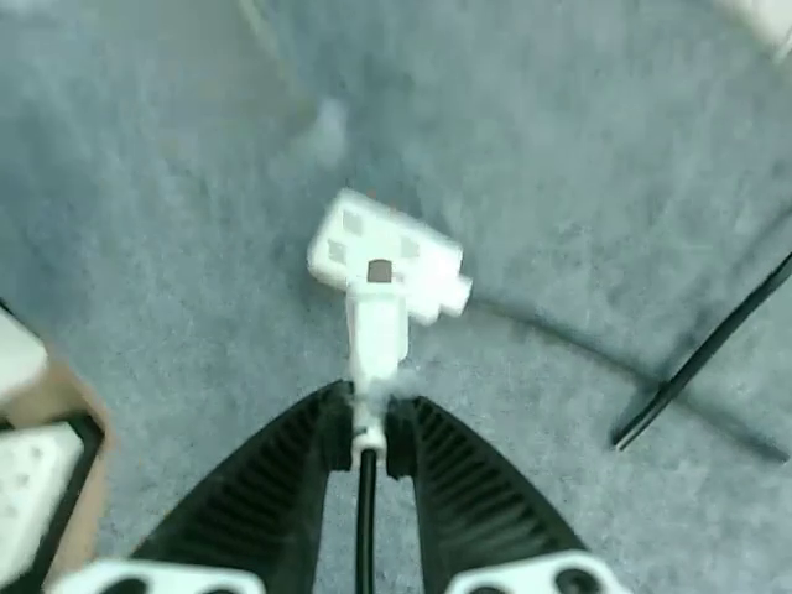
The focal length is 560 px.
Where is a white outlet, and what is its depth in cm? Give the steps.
Location: (361, 229)
Edge pixels: (320, 227), (466, 296)
Apparent size = √((466 − 320)² + (296 − 227)²) = 161 px
Physical size ≈ 5.6 cm
Depth = focal length × physical size ÷ apparent size = 560 × 5.6 ÷ 161 = 19.5 cm
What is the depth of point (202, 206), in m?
0.209
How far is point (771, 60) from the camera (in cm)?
21.8
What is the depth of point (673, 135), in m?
0.213
